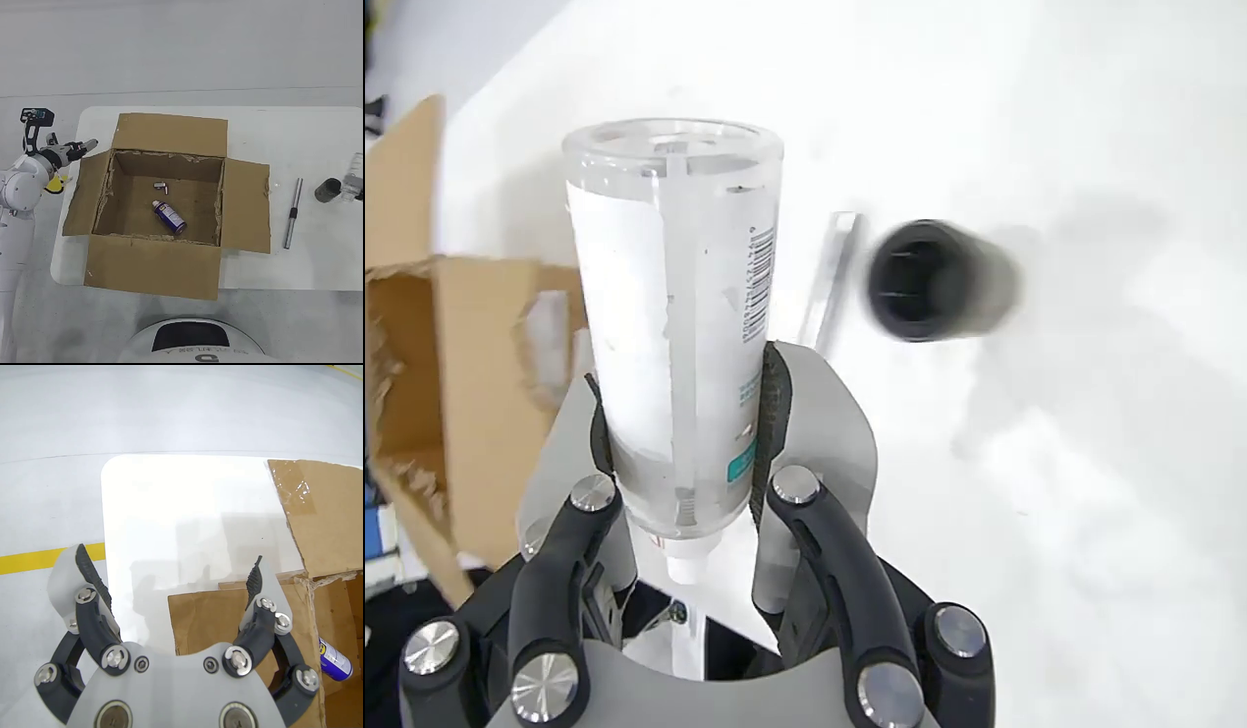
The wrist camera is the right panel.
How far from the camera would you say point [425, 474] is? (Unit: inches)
17.1 inches

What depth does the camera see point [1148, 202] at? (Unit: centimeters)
21.7 centimeters

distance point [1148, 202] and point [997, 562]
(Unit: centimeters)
19.2 centimeters

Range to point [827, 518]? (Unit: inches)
3.2 inches

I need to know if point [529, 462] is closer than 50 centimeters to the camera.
Yes

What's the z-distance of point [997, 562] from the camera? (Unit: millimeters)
266 millimeters

